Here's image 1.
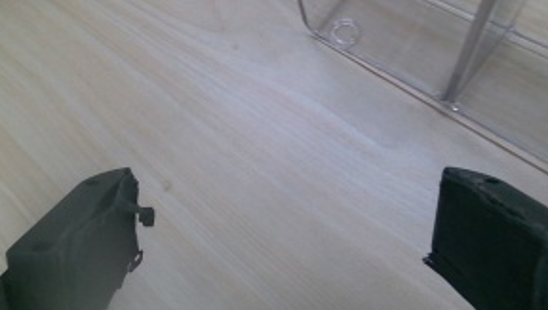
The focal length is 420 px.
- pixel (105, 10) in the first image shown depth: 26.3 centimetres.
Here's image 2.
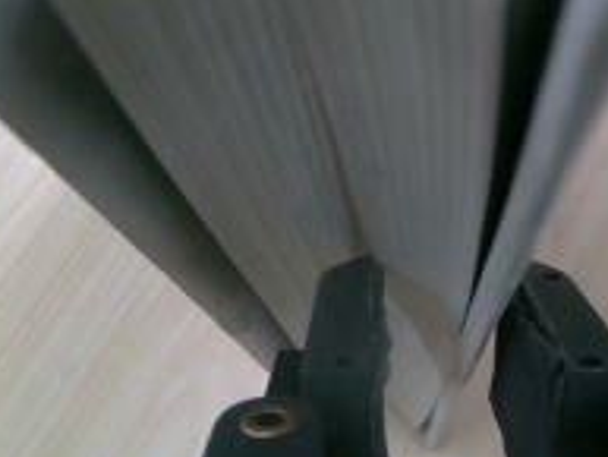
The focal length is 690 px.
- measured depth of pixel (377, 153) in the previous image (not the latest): 19.4 centimetres.
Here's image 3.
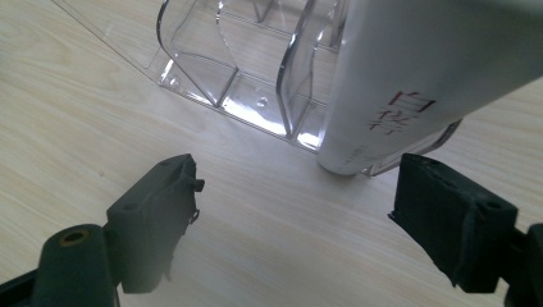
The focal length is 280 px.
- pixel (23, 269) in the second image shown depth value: 28.2 centimetres.
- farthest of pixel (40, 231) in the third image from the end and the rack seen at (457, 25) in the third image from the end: The rack seen at (457, 25) in the third image from the end.
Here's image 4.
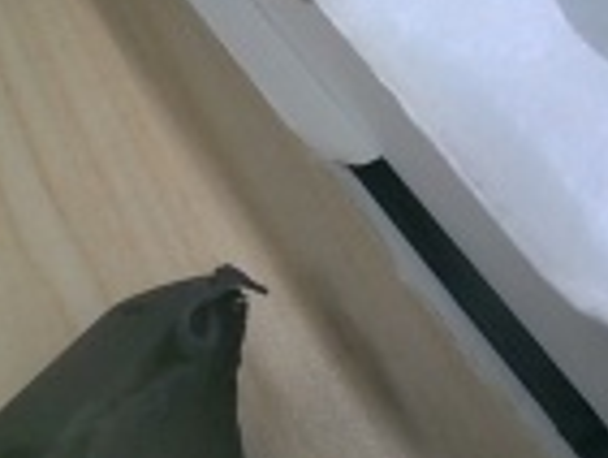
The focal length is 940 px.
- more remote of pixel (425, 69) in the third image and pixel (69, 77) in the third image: Pixel (69, 77) in the third image.
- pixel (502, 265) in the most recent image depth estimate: 7.6 centimetres.
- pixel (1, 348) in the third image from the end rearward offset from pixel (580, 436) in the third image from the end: 19.6 centimetres.
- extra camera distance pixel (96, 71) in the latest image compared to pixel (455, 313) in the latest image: 3.3 centimetres.
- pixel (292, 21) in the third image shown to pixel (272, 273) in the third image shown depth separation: 4.3 centimetres.
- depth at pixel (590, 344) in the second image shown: 7.8 centimetres.
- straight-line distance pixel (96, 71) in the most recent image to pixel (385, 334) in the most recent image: 6.1 centimetres.
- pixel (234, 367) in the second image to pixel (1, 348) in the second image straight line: 9.2 centimetres.
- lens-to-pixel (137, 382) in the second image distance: 25.4 centimetres.
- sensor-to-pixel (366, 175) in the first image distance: 19.2 centimetres.
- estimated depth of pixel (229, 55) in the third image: 28.7 centimetres.
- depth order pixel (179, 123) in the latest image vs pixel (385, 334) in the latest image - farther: Pixel (179, 123) in the latest image.
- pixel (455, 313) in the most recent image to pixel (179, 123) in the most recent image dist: 4.9 centimetres.
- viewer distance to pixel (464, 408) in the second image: 22.7 centimetres.
